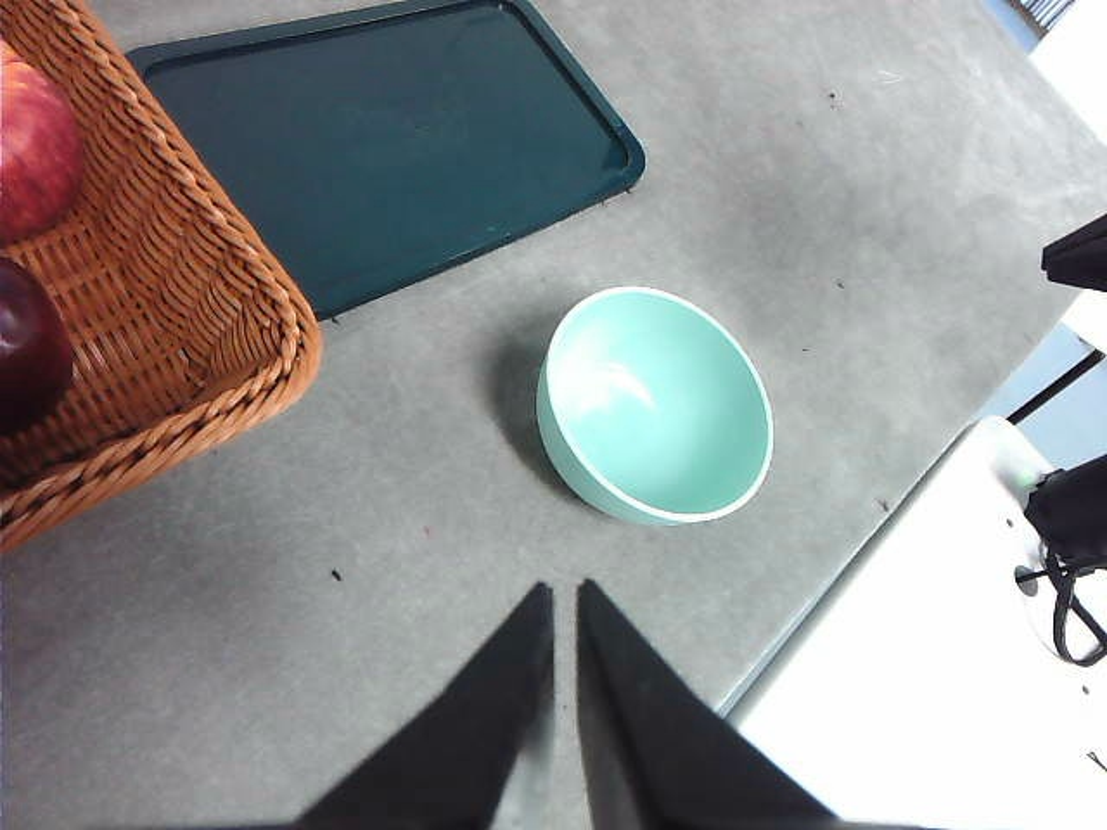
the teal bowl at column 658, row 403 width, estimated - 11.7 centimetres.
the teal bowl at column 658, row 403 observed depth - 42.8 centimetres.
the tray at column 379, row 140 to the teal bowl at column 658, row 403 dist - 20.7 centimetres.
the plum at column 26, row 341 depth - 25.4 centimetres.
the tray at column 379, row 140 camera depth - 42.6 centimetres.
